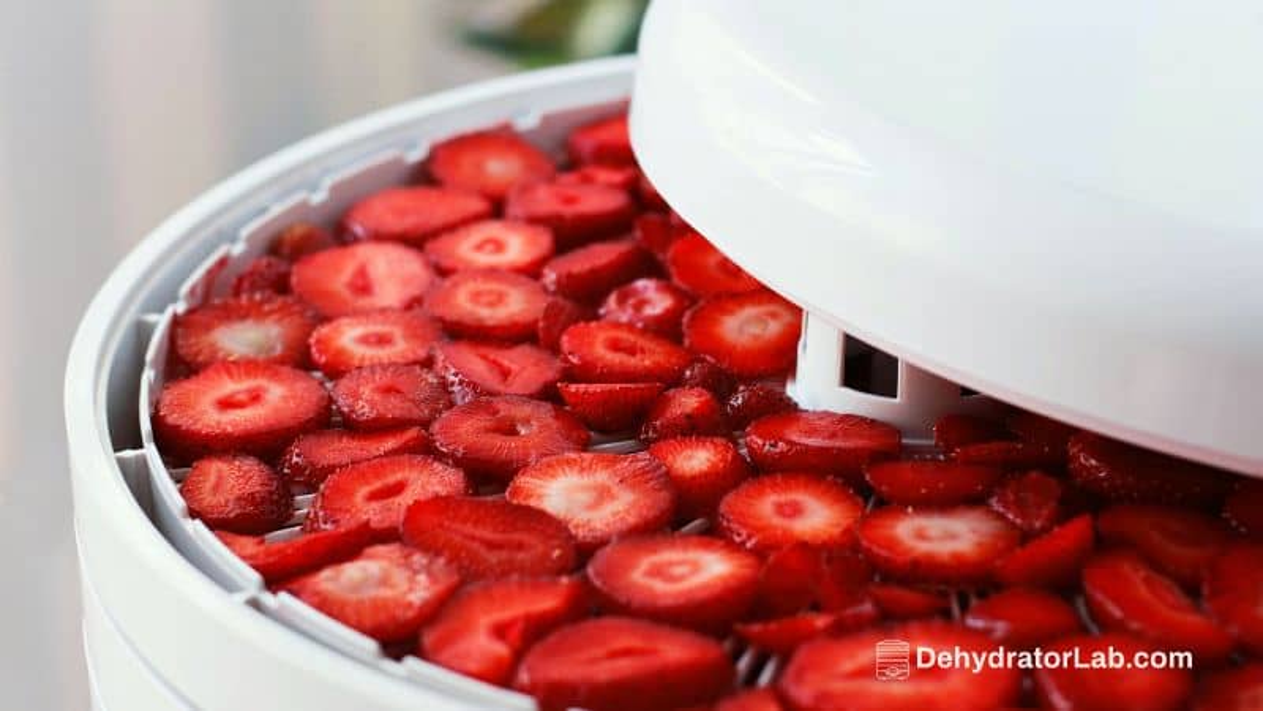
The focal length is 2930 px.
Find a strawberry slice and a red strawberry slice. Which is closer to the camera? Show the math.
Strawberry slice: at (237, 410), depth ≈ 53.0 cm
Red strawberry slice: at (379, 590), depth ≈ 47.4 cm
Comparison: 47.4 < 53.0
Closer to the camera: red strawberry slice
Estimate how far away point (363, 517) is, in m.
0.495
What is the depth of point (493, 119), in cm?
65.1
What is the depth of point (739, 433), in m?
0.527
